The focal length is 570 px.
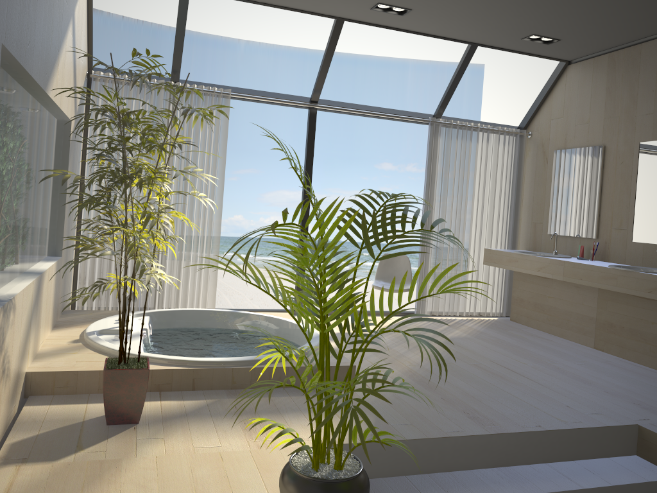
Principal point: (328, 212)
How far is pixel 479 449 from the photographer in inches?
112

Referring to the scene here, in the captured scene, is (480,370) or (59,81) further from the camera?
(480,370)

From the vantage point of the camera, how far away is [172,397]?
3046 mm

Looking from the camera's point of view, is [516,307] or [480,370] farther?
[516,307]

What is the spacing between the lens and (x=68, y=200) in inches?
165

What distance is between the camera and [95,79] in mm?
4894

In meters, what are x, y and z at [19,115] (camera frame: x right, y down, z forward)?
(-1.39, -0.43, 2.55)

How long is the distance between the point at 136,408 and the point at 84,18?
3125mm

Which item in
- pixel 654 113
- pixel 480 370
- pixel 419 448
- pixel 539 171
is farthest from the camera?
pixel 539 171

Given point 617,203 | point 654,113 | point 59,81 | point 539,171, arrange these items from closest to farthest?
point 59,81
point 654,113
point 617,203
point 539,171

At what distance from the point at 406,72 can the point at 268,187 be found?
16.9ft

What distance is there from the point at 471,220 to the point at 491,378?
2.49 m

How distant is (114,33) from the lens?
560 inches

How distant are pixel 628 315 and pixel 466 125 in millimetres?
2435

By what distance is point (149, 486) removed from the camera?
2.10 meters

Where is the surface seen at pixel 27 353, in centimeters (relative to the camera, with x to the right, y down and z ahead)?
(-154, 72, 291)

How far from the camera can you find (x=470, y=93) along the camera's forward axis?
16.3 m

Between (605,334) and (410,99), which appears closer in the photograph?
(605,334)

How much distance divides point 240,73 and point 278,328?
1221 centimetres

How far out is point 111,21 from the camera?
14.2 m

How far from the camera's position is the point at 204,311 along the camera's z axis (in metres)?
4.71

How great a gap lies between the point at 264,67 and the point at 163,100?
11.1 m

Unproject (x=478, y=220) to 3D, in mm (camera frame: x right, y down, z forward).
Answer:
(1632, 88, 6162)
